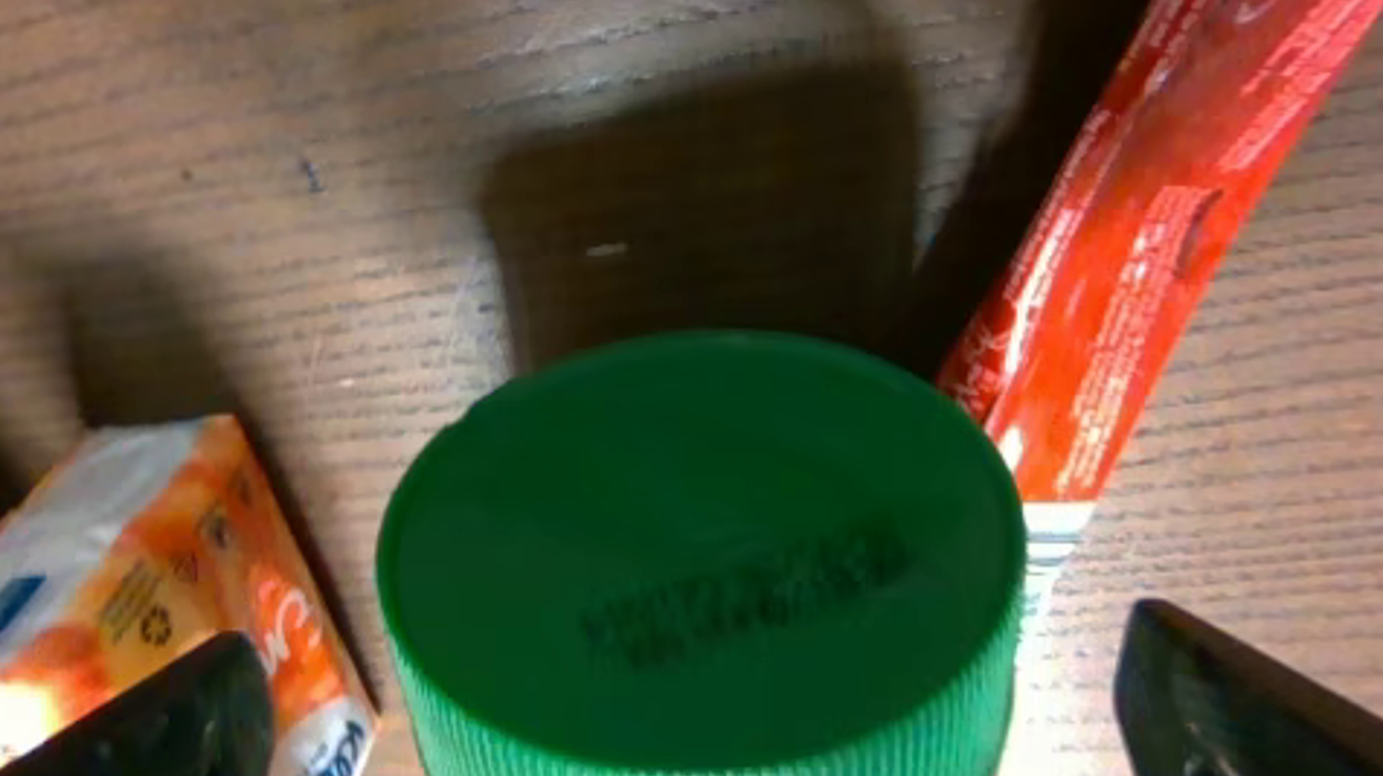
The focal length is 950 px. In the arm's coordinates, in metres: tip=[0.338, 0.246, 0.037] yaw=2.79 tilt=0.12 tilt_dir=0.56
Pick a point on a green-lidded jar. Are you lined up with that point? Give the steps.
Green-lidded jar: at (701, 547)
Spot straight below the gripper: (697, 430)
Gap right in the picture ≈ 0.002 m
Gap up in the picture ≈ 0.017 m, after correcting for the viewing angle (in raw pixels, the point is below the landing spot)
Picture right, in the arm's axes = (cos(yaw), sin(yaw)) = (cos(2.79), sin(2.79)) = (-0.939, 0.344)
Picture up, in the arm's axes = (-sin(yaw), cos(yaw)) = (-0.344, -0.939)
Move = gap right × picture right + gap up × picture up = 0.002 × (-0.939, 0.344) + 0.017 × (-0.344, -0.939) = (-0.008, -0.015) m
Target = tip + move = (0.338, 0.246) + (-0.008, -0.015) = (0.330, 0.231) m
Distance to move = √((-0.008)² + (-0.015)²) = 0.017 m
Lined up (within 0.02 m)? 0.017 < 0.02, so yes
